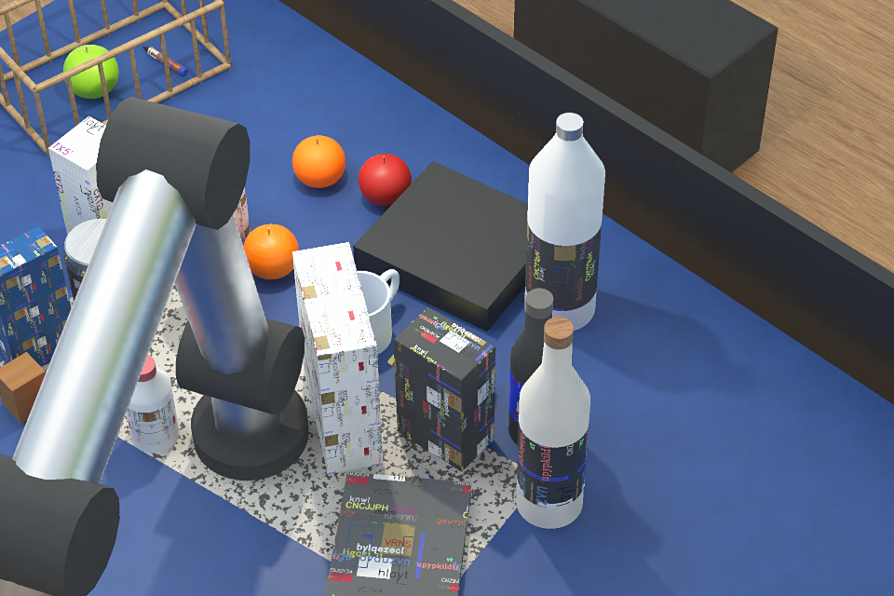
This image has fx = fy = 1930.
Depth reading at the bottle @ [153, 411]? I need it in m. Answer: Looks like 2.20 meters.
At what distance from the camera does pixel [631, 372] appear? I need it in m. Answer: Looks like 2.33 meters.
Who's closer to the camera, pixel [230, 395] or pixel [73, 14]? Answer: Looks like pixel [230, 395].
